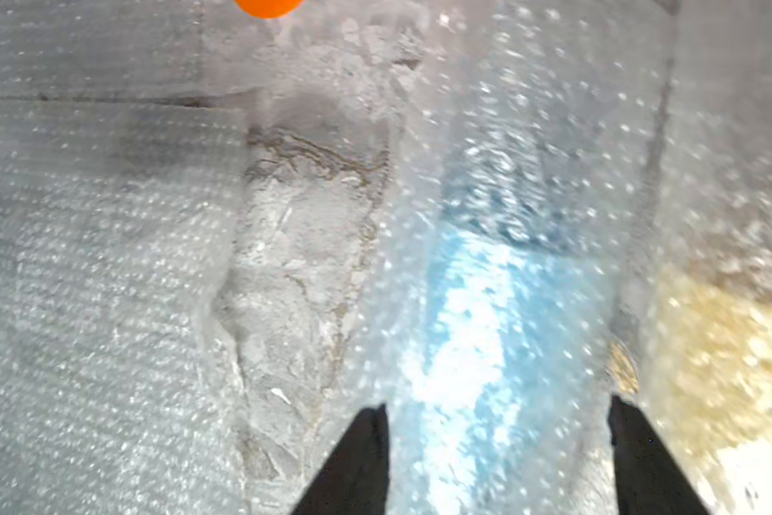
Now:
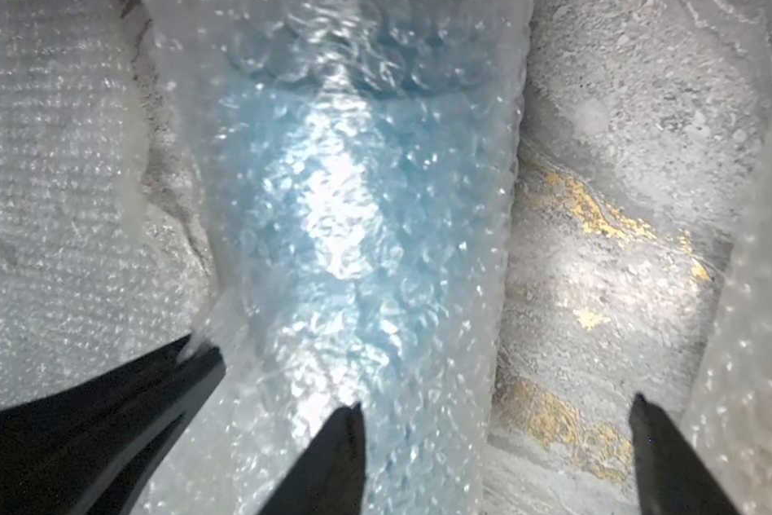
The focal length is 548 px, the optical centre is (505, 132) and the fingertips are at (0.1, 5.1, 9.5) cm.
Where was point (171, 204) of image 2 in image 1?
[229, 321]
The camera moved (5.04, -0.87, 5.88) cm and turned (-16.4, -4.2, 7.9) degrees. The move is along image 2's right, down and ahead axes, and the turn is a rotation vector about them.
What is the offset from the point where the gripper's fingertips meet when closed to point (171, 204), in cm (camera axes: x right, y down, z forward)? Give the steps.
Same point in image 1: (229, 321)
Lens distortion: small
Without the rotation = (229, 321) rotated by (16.4, 4.2, -7.9) degrees = (308, 184)
Disparity in x = 308 - 171 = 137 px
Pixels from centre = 308 - 505 = -197 px
Depth = (focal length · move right - pixels from centre · move ahead) / disparity = (548 · 5.04 - (-197) · 5.88) / 137 = (2761.92 - (-1158.36)) / 137 = 3920.28 / 137 = 28.6 cm
Right of the camera ≈ -17.4 cm
Down from the camera ≈ 3.5 cm
From the fingertips = (right, down, depth) - fingertips = (-17.4, 3.5, 28.6) - (0.1, 5.1, 9.5) = (-17.5, -1.6, 19.1) cm
Would closing now pinch that exact spot? no
